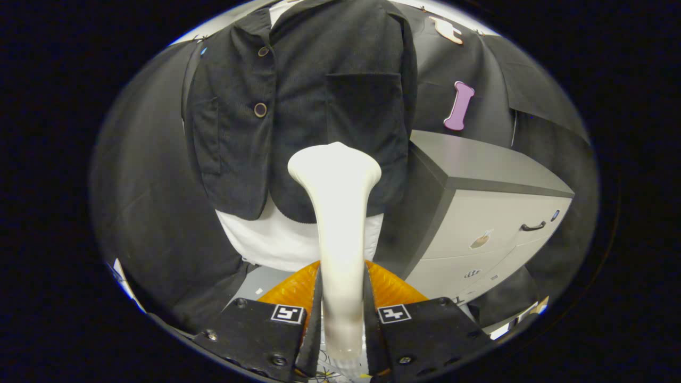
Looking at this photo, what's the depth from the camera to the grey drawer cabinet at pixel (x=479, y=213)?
around 174 millimetres
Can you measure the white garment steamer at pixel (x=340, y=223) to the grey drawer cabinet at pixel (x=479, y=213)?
around 187 millimetres
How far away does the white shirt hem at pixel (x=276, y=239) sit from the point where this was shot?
around 309 millimetres
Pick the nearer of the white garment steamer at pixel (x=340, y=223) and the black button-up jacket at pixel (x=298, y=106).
the white garment steamer
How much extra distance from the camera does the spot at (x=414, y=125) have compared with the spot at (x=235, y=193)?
around 391 millimetres
